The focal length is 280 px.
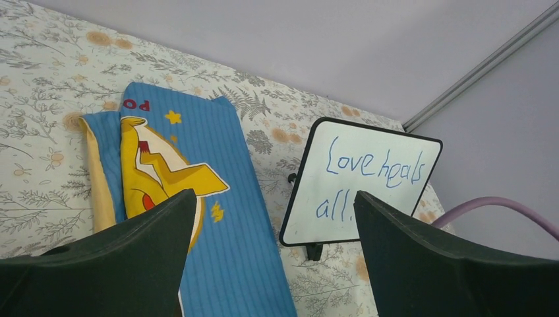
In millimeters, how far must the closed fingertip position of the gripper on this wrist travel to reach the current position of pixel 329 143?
267

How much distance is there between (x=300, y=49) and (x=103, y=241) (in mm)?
656

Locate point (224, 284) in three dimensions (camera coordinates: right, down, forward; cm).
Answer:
(-7.5, 16.4, 37.5)

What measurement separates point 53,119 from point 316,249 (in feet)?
1.43

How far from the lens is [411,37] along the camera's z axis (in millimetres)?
684

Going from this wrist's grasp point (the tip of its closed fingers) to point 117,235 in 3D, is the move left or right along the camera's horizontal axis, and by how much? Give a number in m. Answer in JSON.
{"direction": "left", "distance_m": 0.048}

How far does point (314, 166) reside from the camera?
1.334ft

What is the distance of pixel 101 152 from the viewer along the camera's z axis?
379mm

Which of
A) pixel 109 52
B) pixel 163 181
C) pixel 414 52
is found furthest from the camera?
pixel 414 52

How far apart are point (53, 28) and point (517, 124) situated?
103.6 cm

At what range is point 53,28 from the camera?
1.584 ft

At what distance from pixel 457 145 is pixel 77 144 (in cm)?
93.0

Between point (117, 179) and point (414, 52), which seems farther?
point (414, 52)

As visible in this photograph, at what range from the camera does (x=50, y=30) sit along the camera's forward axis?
47.8 cm

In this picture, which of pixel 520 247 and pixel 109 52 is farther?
pixel 520 247

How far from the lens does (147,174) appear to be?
0.40 metres

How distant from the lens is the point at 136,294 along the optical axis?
0.09m

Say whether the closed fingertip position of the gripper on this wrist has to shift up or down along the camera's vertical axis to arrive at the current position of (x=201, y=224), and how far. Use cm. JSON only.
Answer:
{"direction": "down", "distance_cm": 7.3}

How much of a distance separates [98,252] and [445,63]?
907 mm

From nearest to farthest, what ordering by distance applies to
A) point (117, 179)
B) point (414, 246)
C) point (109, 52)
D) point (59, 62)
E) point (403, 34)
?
point (414, 246), point (117, 179), point (59, 62), point (109, 52), point (403, 34)

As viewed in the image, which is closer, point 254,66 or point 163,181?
point 163,181

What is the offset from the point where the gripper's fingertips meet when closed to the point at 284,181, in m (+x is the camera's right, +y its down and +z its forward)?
(0.009, 0.019, 0.401)

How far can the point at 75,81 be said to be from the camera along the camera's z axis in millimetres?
447

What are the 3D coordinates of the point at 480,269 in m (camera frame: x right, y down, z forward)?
(0.041, 0.022, 0.057)

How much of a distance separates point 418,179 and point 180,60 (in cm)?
53.4

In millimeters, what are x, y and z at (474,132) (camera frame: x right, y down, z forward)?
(556, -84, 807)

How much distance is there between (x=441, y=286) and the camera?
0.07 m
